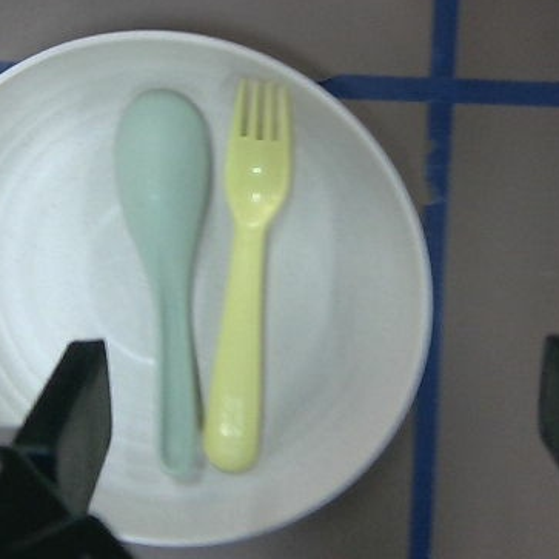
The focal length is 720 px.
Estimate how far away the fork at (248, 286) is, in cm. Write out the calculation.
Real size ≈ 15.6 cm
Edges: (234, 472), (265, 82)
Size in the image = √((265 - 234)² + (472 - 82)²) = 391 px
Distance from the camera = focal length · real size / size in the image = 720 · 15.6 / 391 = 28.7 cm
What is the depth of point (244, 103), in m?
0.27
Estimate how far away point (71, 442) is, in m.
0.12
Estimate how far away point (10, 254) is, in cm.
28.8
